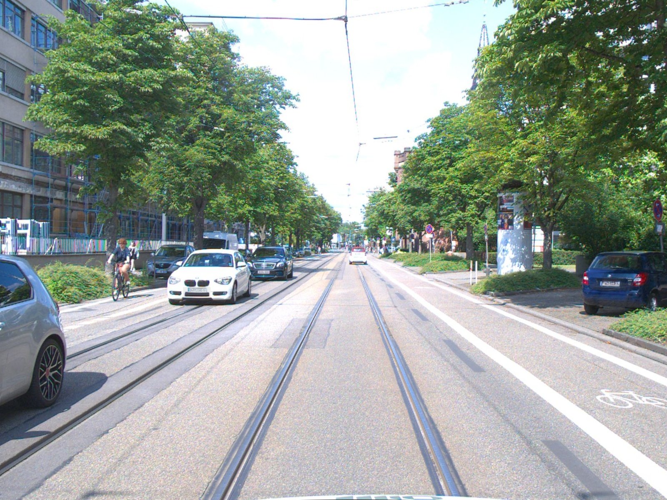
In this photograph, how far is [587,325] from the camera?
44.9ft

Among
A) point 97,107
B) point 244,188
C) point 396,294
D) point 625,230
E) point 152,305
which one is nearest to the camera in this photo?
point 152,305

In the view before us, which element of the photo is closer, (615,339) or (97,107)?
(615,339)

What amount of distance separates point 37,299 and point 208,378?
2.24 metres

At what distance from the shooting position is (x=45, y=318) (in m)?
6.37

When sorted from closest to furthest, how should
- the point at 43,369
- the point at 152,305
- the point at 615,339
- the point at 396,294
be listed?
the point at 43,369 < the point at 615,339 < the point at 152,305 < the point at 396,294

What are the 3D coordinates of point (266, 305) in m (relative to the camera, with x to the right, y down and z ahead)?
(-1.77, 1.38, 17.78)

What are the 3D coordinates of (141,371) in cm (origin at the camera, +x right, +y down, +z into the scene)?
(-233, 140, 824)

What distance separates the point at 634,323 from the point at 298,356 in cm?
625

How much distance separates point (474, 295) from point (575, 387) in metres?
15.8

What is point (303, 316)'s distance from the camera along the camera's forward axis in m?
15.0

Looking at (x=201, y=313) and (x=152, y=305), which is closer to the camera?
(x=201, y=313)

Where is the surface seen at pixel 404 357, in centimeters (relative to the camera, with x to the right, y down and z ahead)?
(99, 143, 938)

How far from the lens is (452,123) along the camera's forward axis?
4300 centimetres

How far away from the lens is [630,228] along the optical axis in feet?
93.6

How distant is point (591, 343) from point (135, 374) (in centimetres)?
755

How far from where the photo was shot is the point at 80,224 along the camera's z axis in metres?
55.4

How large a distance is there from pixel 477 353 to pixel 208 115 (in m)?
29.3

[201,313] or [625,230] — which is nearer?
[201,313]

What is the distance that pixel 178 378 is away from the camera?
7855 millimetres

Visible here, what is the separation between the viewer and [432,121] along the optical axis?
45.2 m

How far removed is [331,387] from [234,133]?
2915 cm

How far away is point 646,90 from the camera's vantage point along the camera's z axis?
17521 millimetres
